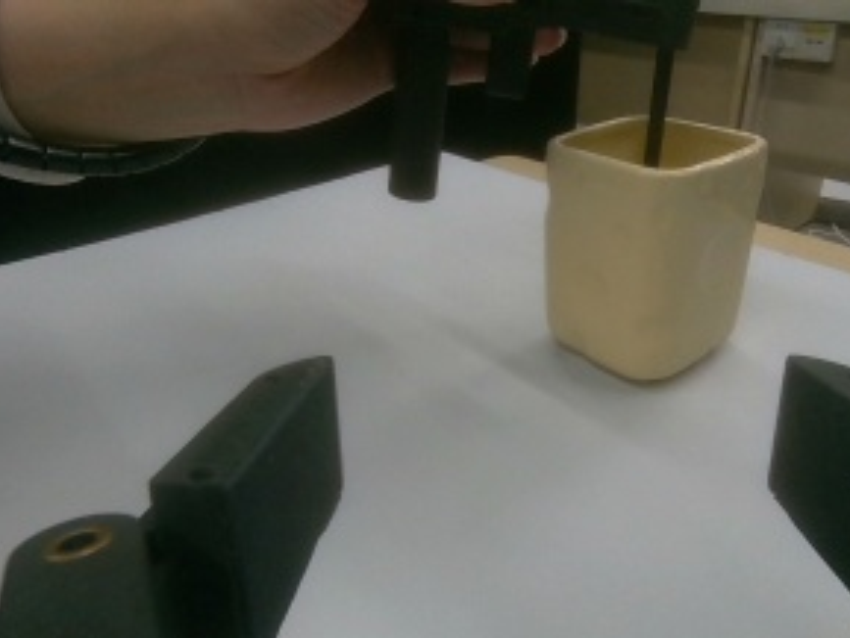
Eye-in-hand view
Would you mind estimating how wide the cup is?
The estimated width of the cup is 97 mm.
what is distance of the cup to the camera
Measured from the camera, the cup is 276 mm away.
